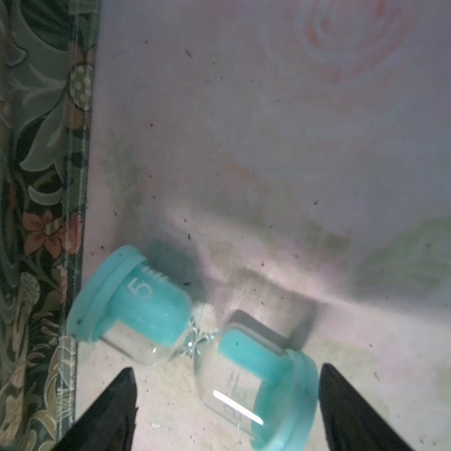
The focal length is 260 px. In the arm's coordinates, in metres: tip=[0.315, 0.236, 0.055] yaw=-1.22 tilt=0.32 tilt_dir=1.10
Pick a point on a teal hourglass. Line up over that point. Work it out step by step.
Teal hourglass: at (167, 321)
Spot straight below the gripper: (237, 313)
Error right in the image ≈ -0.027 m
Error up in the image ≈ 0.007 m, after correcting for the viewing angle (in raw pixels, the point is below the landing spot)
Image right, in the arm's axes = (cos(yaw), sin(yaw)) = (cos(-1.22), sin(-1.22)) = (0.344, -0.939)
Image up, in the arm's axes = (-sin(yaw), cos(yaw)) = (0.939, 0.344)
Move = error right * image right + error up * image up = -0.027 * (0.344, -0.939) + 0.007 * (0.939, 0.344) = (-0.003, 0.028) m
Goal = tip + move = (0.315, 0.236) + (-0.003, 0.028) = (0.312, 0.264) m
Length of the move = sqrt((-0.003)^2 + 0.028^2) = 0.028 m
Already lined up (within 0.02 m)? 0.028 >= 0.02, so no
